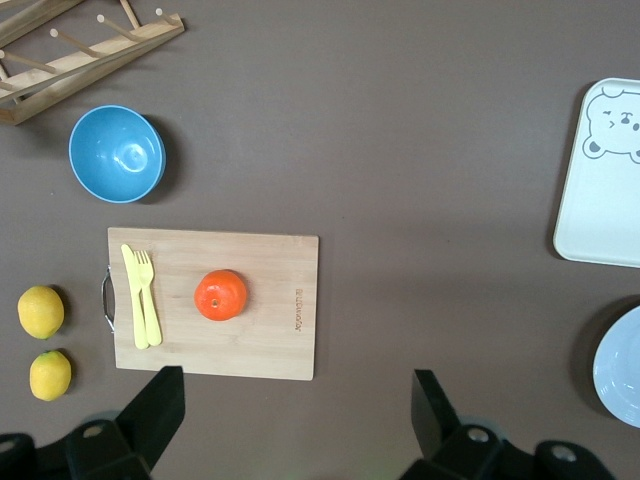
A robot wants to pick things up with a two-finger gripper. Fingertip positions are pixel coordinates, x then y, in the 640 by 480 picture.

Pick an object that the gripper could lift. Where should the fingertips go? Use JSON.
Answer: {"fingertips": [[201, 273], [245, 314]]}

